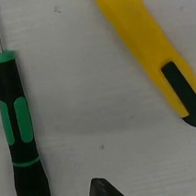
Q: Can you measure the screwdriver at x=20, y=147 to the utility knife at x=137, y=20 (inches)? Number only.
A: 3
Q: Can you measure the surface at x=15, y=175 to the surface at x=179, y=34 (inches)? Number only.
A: 4
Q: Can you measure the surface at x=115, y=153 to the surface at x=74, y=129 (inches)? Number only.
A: 1
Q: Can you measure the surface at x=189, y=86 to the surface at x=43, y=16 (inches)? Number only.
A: 3
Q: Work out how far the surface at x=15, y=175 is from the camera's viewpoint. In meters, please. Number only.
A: 0.16
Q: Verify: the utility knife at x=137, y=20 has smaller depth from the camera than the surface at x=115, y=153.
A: yes
